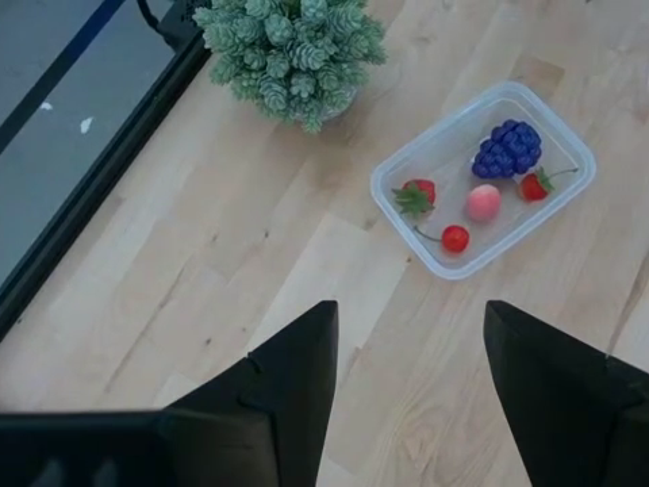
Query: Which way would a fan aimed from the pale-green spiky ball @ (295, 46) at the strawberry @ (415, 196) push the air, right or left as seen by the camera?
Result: Right.
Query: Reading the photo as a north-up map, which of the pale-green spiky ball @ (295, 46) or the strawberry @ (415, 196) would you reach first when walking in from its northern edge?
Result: The pale-green spiky ball.
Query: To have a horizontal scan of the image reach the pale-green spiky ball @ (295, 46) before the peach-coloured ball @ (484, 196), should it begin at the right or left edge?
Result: Left.
